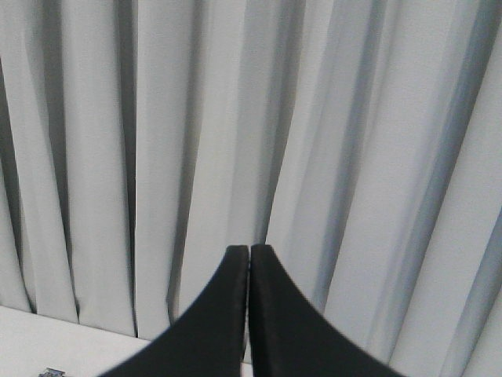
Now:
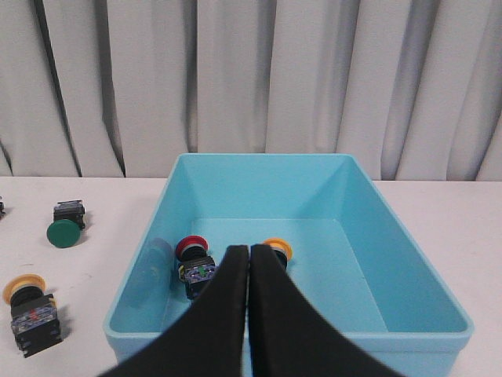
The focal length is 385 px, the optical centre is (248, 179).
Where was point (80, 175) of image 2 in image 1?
[137, 335]
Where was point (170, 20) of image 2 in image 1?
[242, 237]
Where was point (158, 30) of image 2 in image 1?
[229, 243]
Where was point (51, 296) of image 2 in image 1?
out of view
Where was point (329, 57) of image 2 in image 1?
[389, 290]
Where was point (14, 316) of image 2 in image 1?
out of view
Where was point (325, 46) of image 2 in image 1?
[386, 282]
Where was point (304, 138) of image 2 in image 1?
hidden
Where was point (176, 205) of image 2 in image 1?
out of view
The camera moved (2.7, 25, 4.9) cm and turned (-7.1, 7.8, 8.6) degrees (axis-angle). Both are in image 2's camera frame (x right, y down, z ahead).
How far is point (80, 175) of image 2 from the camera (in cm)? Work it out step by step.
In image 1: (137, 335)
Lens distortion: small
With the camera's turn undone = (137, 335) rotated by (7.1, -7.8, -8.6) degrees = (106, 306)
Parallax in y = 306 − 175 = 131 px
Pixels from centre = 306 − 179 = 127 px
Depth = (focal length × move down − pixels from centre × move ahead) / parallax = (385 × 25 − 127 × 4.9) / 131 = (9625 − 622.3) / 131 = 9002.7 / 131 = 68.7 cm
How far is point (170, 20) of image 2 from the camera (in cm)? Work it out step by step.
In image 1: (242, 237)
Lens distortion: small
With the camera's turn undone = (242, 237) rotated by (7.1, -7.8, -8.6) degrees = (195, 193)
Parallax in y = 193 − 20 = 173 px
Pixels from centre = 193 − 179 = 14 px
Depth = (focal length × move down − pixels from centre × move ahead) / parallax = (385 × 25 − 14 × 4.9) / 173 = (9625 − 68.6) / 173 = 9556.4 / 173 = 55.2 cm
